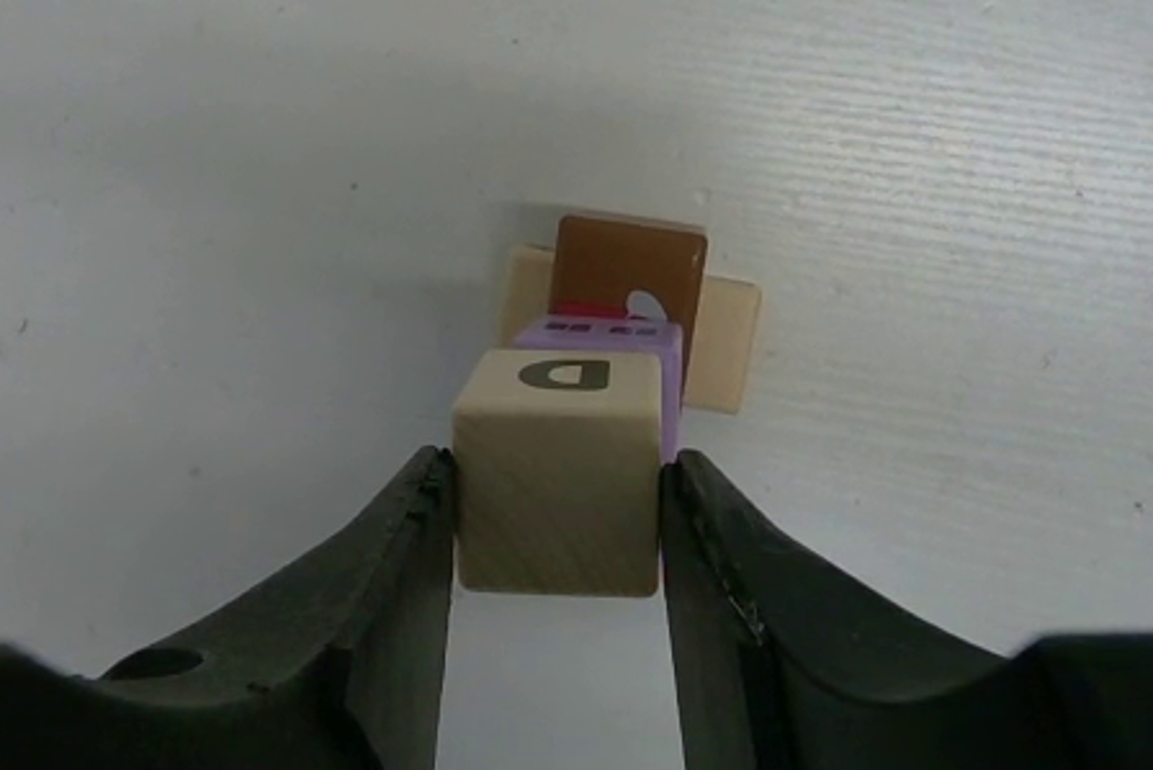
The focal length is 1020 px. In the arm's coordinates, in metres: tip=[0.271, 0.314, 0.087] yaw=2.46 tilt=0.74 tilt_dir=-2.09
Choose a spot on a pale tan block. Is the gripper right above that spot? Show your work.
Pale tan block: at (562, 464)
Spot straight below the gripper: (557, 469)
Offset right in the image ≈ 0.002 m
Offset up in the image ≈ 0.003 m
Image right, in the arm's axes = (cos(yaw), sin(yaw)) = (cos(2.46), sin(2.46)) = (-0.777, 0.630)
Image up, in the arm's axes = (-sin(yaw), cos(yaw)) = (-0.630, -0.777)
Move = offset right × image right + offset up × image up = 0.002 × (-0.777, 0.630) + 0.003 × (-0.630, -0.777) = (-0.003, -0.001) m
Goal = tip + move = (0.271, 0.314) + (-0.003, -0.001) = (0.268, 0.313) m
Length of the move = √((-0.003)² + (-0.001)²) = 0.003 m
Lined up (within 0.02 m)? 0.003 < 0.02, so yes
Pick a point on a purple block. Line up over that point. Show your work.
Purple block: at (554, 330)
Spot straight below the gripper: (557, 469)
Offset right in the image ≈ -0.007 m
Offset up in the image ≈ 0.015 m
Image right, in the arm's axes = (cos(yaw), sin(yaw)) = (cos(2.46), sin(2.46)) = (-0.777, 0.630)
Image up, in the arm's axes = (-sin(yaw), cos(yaw)) = (-0.630, -0.777)
Move = offset right × image right + offset up × image up = -0.007 × (-0.777, 0.630) + 0.015 × (-0.630, -0.777) = (-0.004, -0.016) m
Goal = tip + move = (0.271, 0.314) + (-0.004, -0.016) = (0.267, 0.298) m
Length of the move = √((-0.004)² + (-0.016)²) = 0.016 m
Already lined up (within 0.02 m)? 0.016 < 0.02, so yes
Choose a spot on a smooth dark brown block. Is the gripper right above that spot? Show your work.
Smooth dark brown block: at (618, 266)
Spot straight below the gripper: (557, 469)
Offset right in the image ≈ 0.003 m
Offset up in the image ≈ 0.026 m
Image right, in the arm's axes = (cos(yaw), sin(yaw)) = (cos(2.46), sin(2.46)) = (-0.777, 0.630)
Image up, in the arm's axes = (-sin(yaw), cos(yaw)) = (-0.630, -0.777)
Move = offset right × image right + offset up × image up = 0.003 × (-0.777, 0.630) + 0.026 × (-0.630, -0.777) = (-0.019, -0.018) m
Goal = tip + move = (0.271, 0.314) + (-0.019, -0.018) = (0.252, 0.296) m
Length of the move = √((-0.019)² + (-0.018)²) = 0.026 m
Lined up (within 0.02 m)? 0.026 ≥ 0.02, so no
